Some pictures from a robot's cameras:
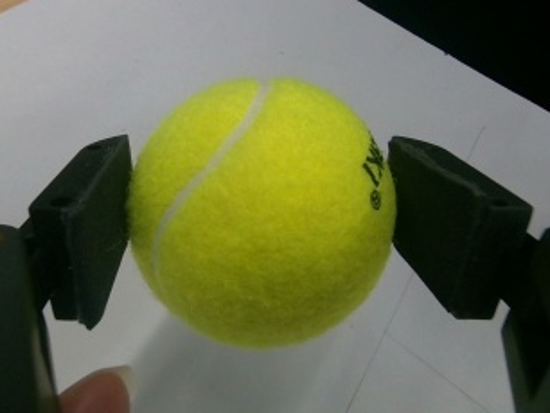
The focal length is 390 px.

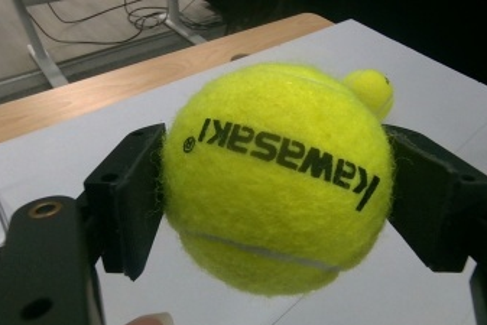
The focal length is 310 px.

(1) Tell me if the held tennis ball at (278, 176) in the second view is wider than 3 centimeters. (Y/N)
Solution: Y
